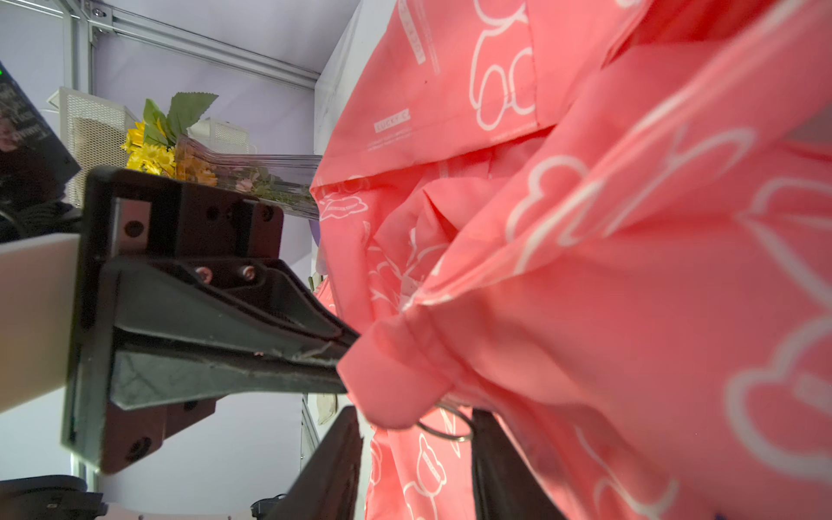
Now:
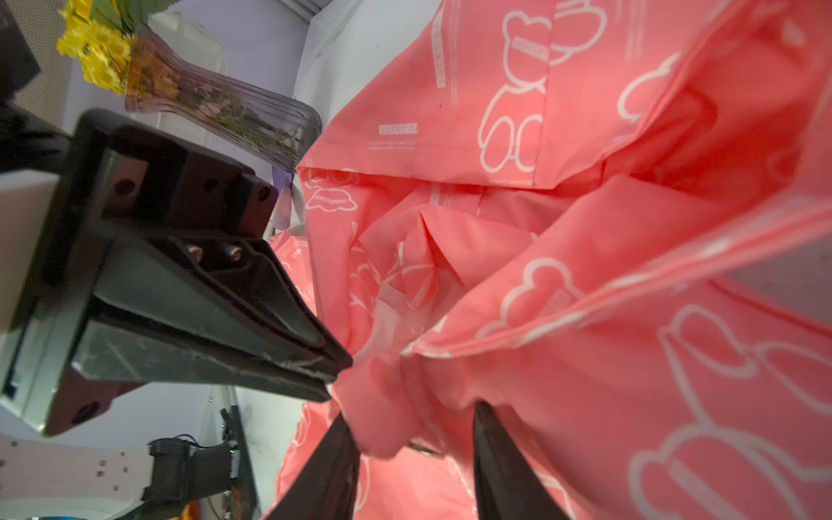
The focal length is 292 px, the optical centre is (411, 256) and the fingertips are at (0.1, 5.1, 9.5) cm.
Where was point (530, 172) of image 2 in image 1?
[531, 112]
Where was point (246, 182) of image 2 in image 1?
[247, 205]
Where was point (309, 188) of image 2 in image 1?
[323, 203]
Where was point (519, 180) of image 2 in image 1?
[522, 125]
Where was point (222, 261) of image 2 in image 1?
[237, 282]
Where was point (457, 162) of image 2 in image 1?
[455, 132]
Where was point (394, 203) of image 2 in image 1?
[404, 198]
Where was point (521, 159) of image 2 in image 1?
[519, 103]
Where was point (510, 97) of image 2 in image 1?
[491, 42]
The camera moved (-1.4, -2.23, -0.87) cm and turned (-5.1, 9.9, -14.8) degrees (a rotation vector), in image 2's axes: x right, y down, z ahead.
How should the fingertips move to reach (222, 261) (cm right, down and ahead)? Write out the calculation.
Same point in image 1: (237, 282)
Lens distortion: small
Without the rotation = (237, 282) rotated by (5.1, -9.9, 14.8) degrees = (162, 199)
Parallax in y = 199 − 261 = -62 px
Pixels from centre = 199 − 256 = -57 px
Depth = (focal length × move down − pixels from centre × move ahead) ÷ parallax = (292 × (-2.23) − (-57) × (-0.87)) ÷ (-62) = (-651.16 − 49.59) ÷ (-62) = -700.75 ÷ (-62) = 11.3 cm
Right of the camera = (x − centre x) × depth ÷ focal length = (222 − 411) × 11.3 ÷ 292 = -7.3 cm
Down from the camera = (y − centre y) × depth ÷ focal length = (261 − 256) × 11.3 ÷ 292 = 0.2 cm
From the fingertips = (right, down, depth) − fingertips = (-7.3, 0.2, 11.3) − (0.1, 5.1, 9.5) = (-7.4, -4.9, 1.8) cm
Would closing now pinch that exact spot? no
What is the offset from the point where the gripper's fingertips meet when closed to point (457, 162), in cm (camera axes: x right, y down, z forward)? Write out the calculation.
Same point in image 1: (455, 132)
Lens distortion: small
Without the rotation = (455, 132) rotated by (5.1, -9.9, 14.8) degrees = (440, 113)
Parallax in y = 113 − 162 = -49 px
Pixels from centre = 113 − 256 = -143 px
Depth = (focal length × move down − pixels from centre × move ahead) ÷ parallax = (292 × (-2.23) − (-143) × (-0.87)) ÷ (-49) = (-651.16 − 124.41) ÷ (-49) = -775.57 ÷ (-49) = 15.8 cm
Right of the camera ≈ 2.5 cm
Down from the camera ≈ -4.7 cm
From the fingertips = (right, down, depth) − fingertips = (2.5, -4.7, 15.8) − (0.1, 5.1, 9.5) = (2.4, -9.8, 6.3) cm
Would closing now pinch that exact spot? no
